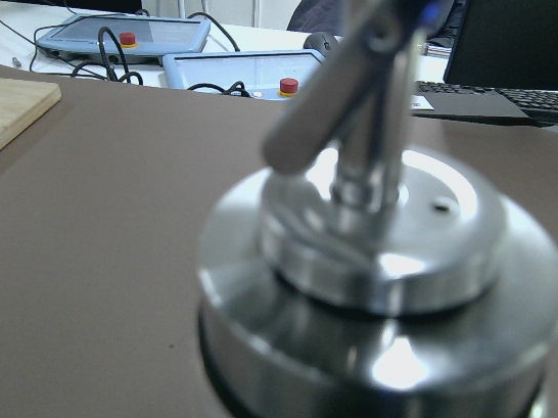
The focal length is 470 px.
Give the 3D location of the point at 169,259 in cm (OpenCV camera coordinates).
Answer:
(-7.1, 3.2, 30.6)

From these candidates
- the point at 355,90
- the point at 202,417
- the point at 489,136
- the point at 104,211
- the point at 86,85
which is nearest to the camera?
the point at 355,90

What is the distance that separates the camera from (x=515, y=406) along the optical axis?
4.33 inches

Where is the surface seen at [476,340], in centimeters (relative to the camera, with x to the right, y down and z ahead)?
(4.4, 2.9, 10.4)

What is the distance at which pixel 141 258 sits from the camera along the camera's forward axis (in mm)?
304

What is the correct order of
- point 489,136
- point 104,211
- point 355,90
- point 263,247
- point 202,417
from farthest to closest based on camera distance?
point 489,136 > point 104,211 > point 202,417 > point 263,247 > point 355,90

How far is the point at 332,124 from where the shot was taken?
9.9 cm

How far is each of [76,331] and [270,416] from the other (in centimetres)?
18.0

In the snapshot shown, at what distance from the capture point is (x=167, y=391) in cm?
22.9

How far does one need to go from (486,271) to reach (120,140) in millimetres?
382

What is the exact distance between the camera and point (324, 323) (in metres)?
0.107

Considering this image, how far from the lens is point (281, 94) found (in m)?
0.724

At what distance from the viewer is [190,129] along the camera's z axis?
1.496ft

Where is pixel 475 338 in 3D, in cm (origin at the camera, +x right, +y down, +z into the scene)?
(4.4, 2.9, 10.4)

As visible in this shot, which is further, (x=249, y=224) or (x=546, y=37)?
(x=546, y=37)

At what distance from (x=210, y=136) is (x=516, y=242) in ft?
1.161

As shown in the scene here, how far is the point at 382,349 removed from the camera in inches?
4.03

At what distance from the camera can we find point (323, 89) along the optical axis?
96mm

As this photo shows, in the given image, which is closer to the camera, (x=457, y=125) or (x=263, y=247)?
(x=263, y=247)

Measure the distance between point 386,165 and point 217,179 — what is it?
0.942 feet

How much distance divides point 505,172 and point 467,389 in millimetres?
378

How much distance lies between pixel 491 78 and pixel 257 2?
1.979 meters

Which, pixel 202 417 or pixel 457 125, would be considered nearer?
pixel 202 417
